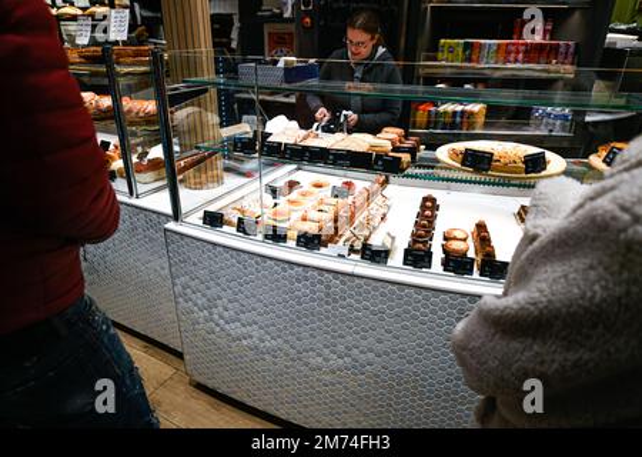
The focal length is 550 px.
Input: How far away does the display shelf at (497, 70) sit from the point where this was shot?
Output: Estimated at 303 centimeters.
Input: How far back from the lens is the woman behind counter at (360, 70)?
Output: I'd say 241 centimeters.
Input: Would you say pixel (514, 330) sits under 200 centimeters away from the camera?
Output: yep
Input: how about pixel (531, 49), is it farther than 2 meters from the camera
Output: yep
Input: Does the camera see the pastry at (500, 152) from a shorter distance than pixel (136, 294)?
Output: yep
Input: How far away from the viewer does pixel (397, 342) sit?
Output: 156 centimeters.
